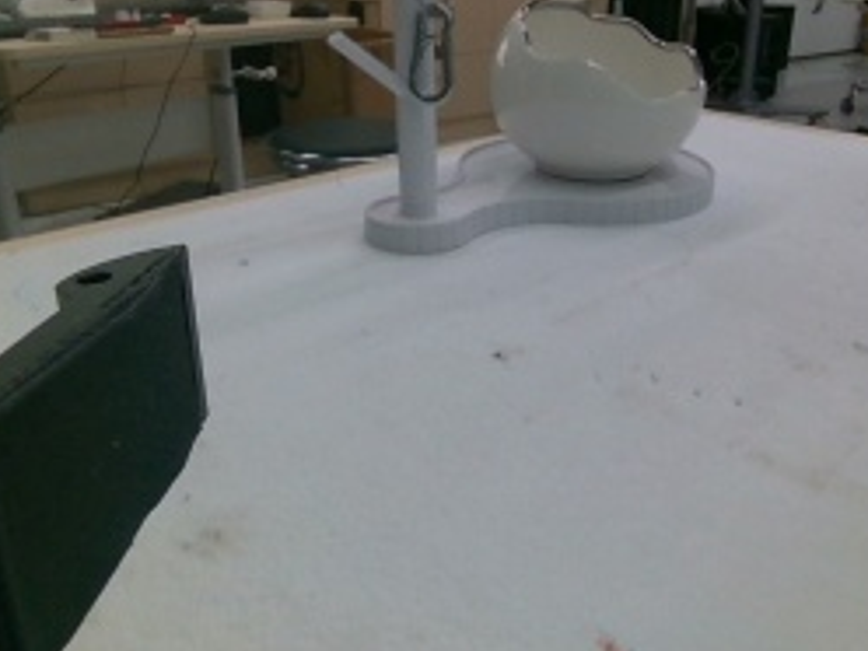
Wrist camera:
**Question:** Tell me how wide the white bowl at <596, 89> is. Use millimeters. Format: JSON
**Answer:** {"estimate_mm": 122}

**Question:** How far away does the white bowl at <596, 89> sit from the point where this was shot? Use millimeters. Format: JSON
**Answer:** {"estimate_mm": 426}

